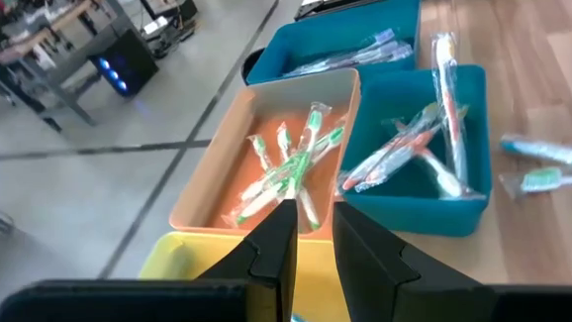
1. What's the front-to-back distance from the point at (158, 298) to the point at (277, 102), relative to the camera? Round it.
47 cm.
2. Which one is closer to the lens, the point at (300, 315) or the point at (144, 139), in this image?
The point at (300, 315).
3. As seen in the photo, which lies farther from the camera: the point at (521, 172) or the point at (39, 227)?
The point at (39, 227).
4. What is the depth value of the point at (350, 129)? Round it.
36 cm.
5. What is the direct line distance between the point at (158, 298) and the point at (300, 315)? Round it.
29 cm.
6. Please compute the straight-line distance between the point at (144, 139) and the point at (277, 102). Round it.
236 cm.
